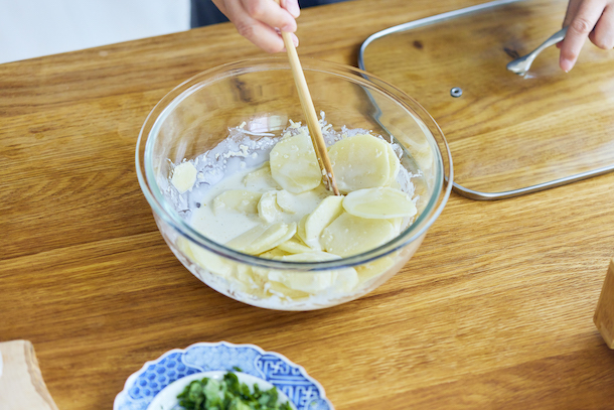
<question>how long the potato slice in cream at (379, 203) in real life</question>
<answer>Roughly 5.7 centimetres</answer>
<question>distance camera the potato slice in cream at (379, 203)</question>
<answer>Roughly 63.7 centimetres</answer>
